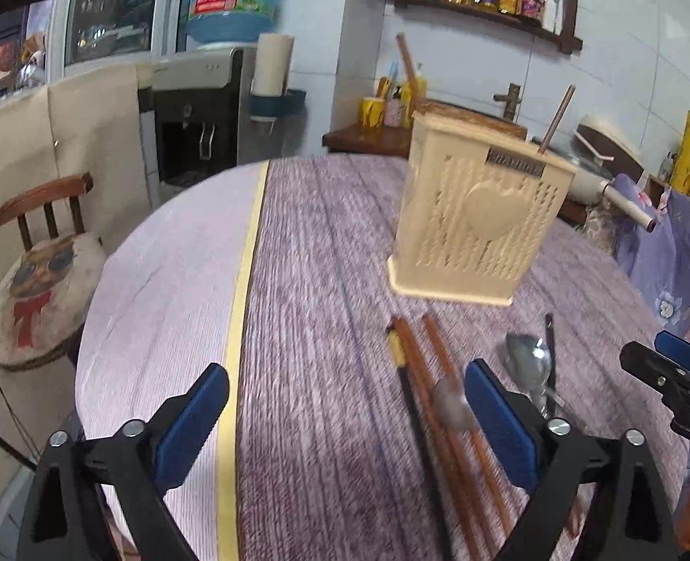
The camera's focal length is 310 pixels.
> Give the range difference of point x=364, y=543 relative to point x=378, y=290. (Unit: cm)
-16.8
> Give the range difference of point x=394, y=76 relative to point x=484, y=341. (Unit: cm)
76.0
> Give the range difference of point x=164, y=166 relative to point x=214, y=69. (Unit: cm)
22.9
